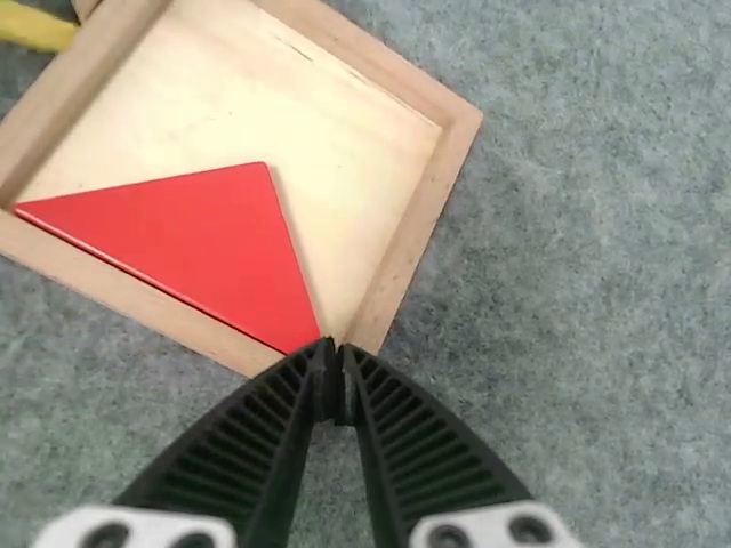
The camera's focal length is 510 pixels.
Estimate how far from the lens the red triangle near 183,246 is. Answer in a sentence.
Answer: The red triangle near 183,246 lies at roughly 14.7 centimetres from the camera.
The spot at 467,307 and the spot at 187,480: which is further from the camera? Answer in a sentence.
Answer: Between the spot at 187,480 and the spot at 467,307, the one that lies farther from the camera is the spot at 467,307.
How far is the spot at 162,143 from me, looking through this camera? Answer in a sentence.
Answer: As far as I can tell, the spot at 162,143 is 15.7 centimetres from the camera.
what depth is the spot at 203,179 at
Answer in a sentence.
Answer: Relative to the camera, the spot at 203,179 sits at a depth of 15.4 centimetres.
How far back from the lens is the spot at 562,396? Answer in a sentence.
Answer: From the lens, the spot at 562,396 is about 18.8 centimetres away.
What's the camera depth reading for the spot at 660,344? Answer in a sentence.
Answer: From the lens, the spot at 660,344 is about 20.9 centimetres away.
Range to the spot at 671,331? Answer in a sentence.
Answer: The camera is separated from the spot at 671,331 by 21.2 centimetres.
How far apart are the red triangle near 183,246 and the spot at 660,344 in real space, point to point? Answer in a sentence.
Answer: Going straight from the red triangle near 183,246 to the spot at 660,344 covers 18.4 centimetres.
